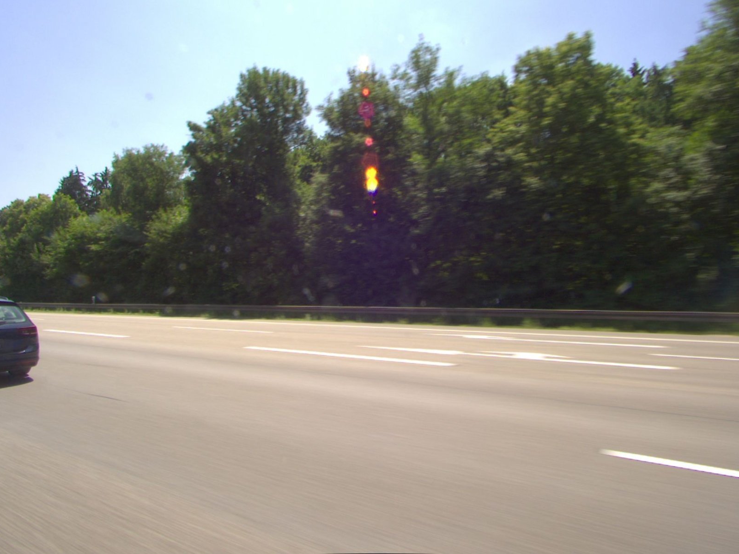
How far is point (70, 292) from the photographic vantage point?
154ft

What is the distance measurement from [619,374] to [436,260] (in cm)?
1888

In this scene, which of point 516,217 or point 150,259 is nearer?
point 516,217

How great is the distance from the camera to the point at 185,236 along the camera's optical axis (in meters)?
37.3

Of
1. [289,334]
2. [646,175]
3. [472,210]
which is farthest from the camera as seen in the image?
[472,210]

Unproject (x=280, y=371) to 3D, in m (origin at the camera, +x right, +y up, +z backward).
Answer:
(-1.67, -1.70, -8.47)

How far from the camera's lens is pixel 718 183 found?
1995 cm

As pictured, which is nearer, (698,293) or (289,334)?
(289,334)

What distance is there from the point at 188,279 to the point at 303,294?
41.4 ft

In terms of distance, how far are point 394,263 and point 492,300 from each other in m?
6.05

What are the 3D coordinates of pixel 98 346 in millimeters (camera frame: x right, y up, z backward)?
(-7489, -1840, -12632)

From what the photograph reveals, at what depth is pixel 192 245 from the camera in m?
36.6

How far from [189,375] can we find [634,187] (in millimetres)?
24758

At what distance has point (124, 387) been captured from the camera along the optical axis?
7082 mm

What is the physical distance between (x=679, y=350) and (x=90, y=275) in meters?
49.2

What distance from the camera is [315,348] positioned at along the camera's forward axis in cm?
1179

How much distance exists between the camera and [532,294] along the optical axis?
22945 mm

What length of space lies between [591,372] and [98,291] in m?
47.9

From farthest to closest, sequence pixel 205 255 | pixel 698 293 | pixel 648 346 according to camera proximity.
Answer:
pixel 205 255
pixel 698 293
pixel 648 346

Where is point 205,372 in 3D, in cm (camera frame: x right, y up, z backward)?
(-308, -172, -853)

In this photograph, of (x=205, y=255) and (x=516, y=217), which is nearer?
(x=516, y=217)

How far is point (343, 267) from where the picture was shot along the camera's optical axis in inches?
1195

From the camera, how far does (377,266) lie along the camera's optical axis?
27.8 meters
